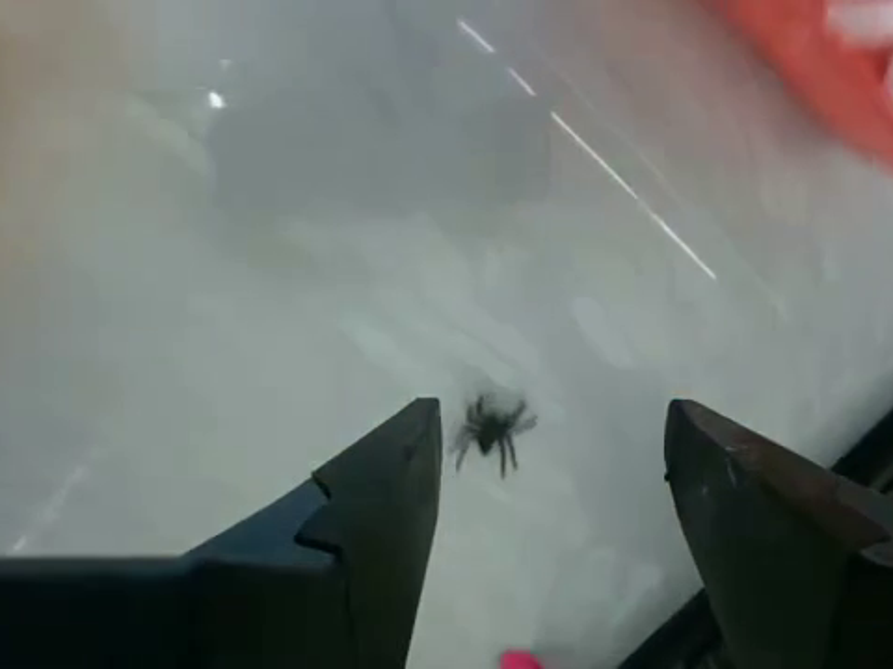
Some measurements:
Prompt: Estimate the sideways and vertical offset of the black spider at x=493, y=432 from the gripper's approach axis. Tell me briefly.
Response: It's 1.7 cm left and 5.5 cm down.

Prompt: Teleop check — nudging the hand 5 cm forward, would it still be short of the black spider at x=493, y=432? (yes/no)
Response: yes

